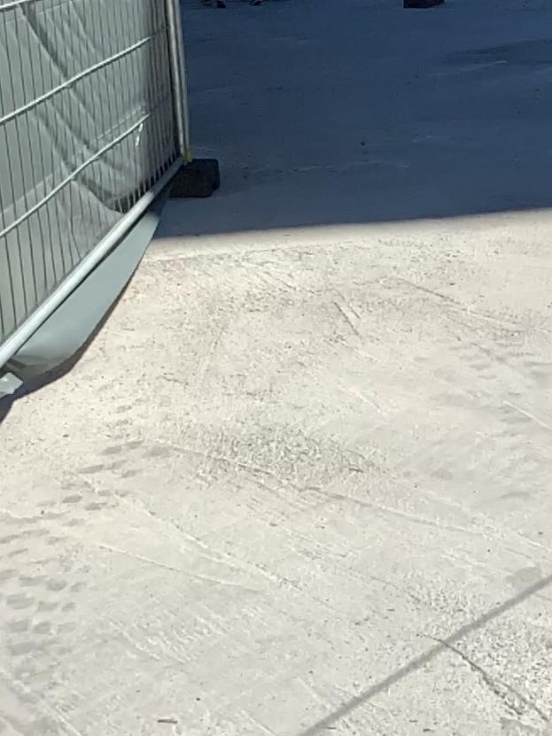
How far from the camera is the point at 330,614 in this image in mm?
2781

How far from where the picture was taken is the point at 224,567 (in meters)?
2.99

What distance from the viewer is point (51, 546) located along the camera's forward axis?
3.14 metres

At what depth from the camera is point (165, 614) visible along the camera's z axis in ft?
9.27

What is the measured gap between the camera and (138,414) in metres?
3.85

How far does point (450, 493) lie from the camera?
3.27 m

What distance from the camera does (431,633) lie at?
2.68 metres
